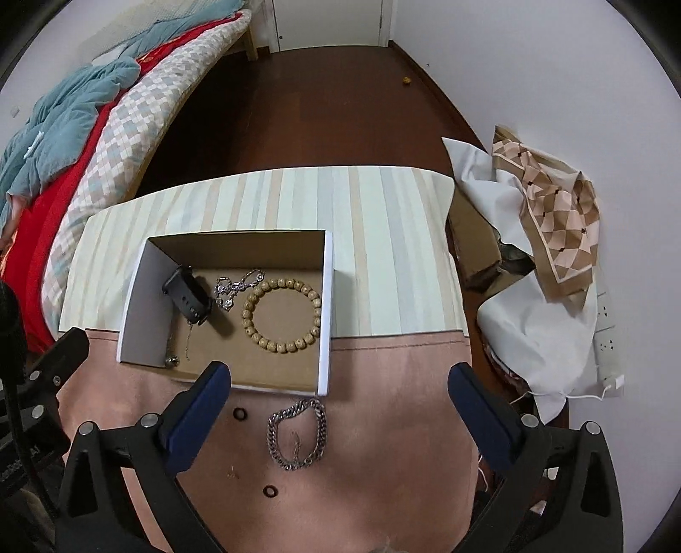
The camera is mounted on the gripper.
Q1. How far away does the open cardboard box @ (x=326, y=322) sit from the point where this was shot? (Unit: cm) Just the number.
A1. 17.2

Q2. Is pixel (x=405, y=108) less than 200 cm away from where the picture was taken?
A2. yes

Q3. distance from camera to pixel (x=514, y=103)? (Unit: cm) Just the number.
A3. 56.4

Q4. Give a pixel on a black watch, and its distance along the optical axis in cm.
A4. (x=189, y=295), 19.6 cm

